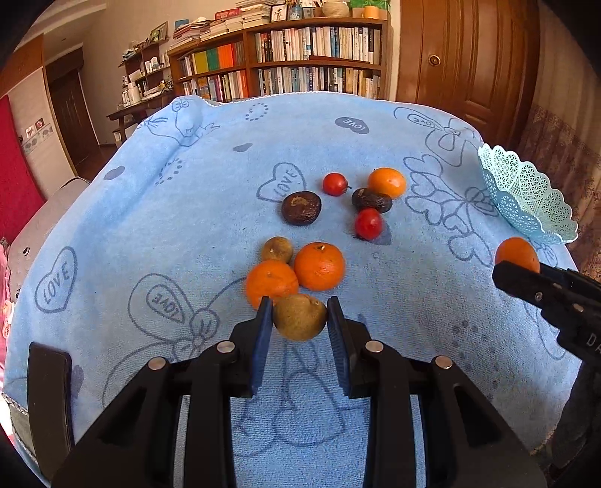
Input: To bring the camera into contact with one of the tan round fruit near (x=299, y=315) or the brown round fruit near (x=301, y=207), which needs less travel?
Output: the tan round fruit
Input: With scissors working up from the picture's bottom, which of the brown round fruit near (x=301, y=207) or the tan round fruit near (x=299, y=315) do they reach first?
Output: the tan round fruit
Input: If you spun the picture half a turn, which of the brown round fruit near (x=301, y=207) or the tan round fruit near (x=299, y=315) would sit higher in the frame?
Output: the tan round fruit
